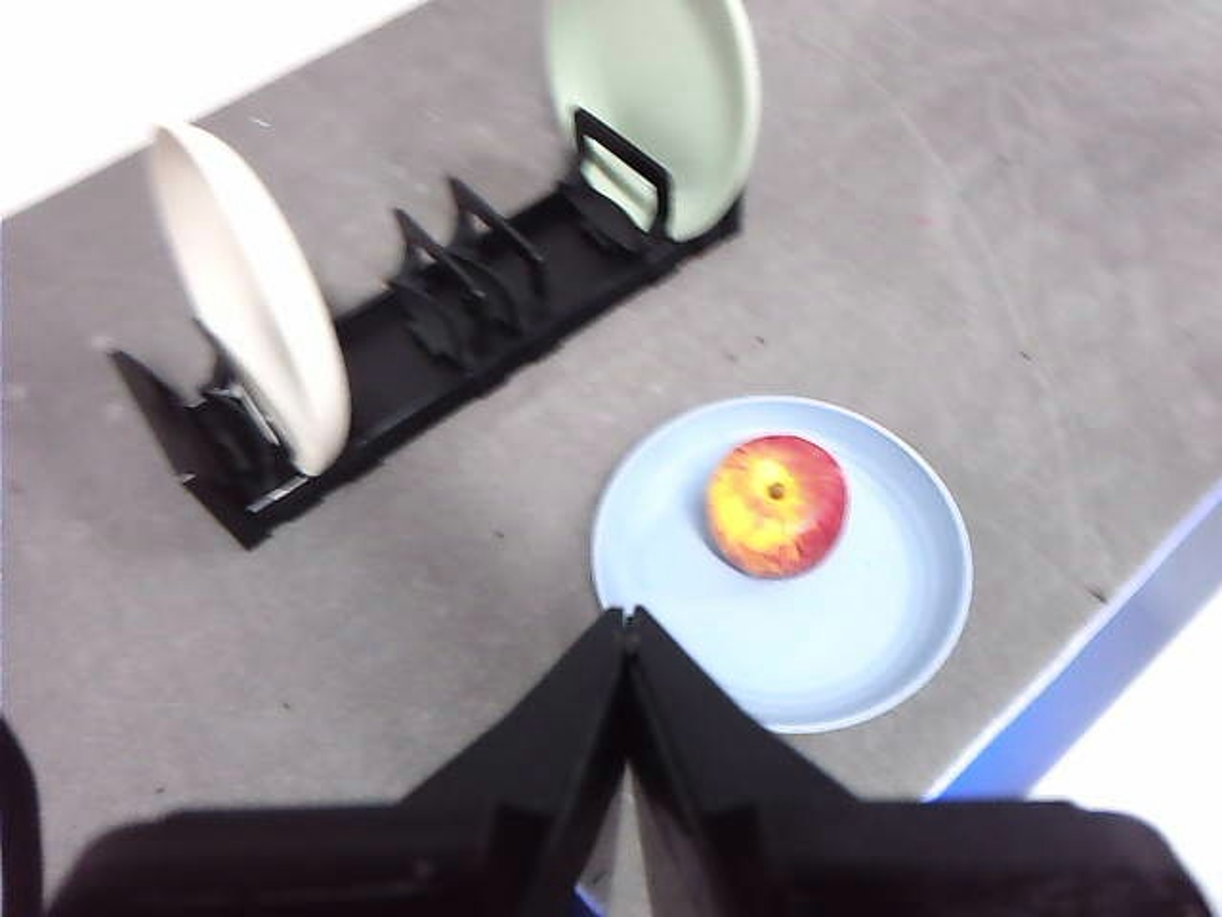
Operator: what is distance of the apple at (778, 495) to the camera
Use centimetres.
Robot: Approx. 45.3 centimetres
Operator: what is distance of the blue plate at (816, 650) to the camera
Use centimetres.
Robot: Approx. 45.5 centimetres
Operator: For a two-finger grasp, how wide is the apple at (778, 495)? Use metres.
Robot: Approx. 0.073 metres
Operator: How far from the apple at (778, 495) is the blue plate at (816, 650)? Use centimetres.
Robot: Approx. 8.4 centimetres
